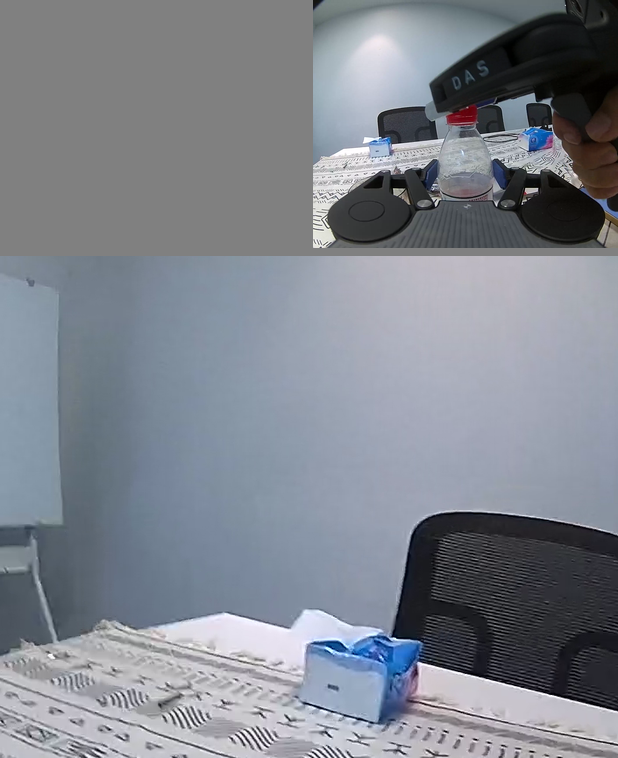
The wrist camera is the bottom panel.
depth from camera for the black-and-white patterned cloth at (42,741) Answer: About 20.6 in
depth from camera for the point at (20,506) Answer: About 78.9 in
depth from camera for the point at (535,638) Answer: About 39.4 in
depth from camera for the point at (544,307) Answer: About 64.7 in
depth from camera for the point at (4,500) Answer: About 77.0 in
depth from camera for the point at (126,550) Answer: About 87.4 in
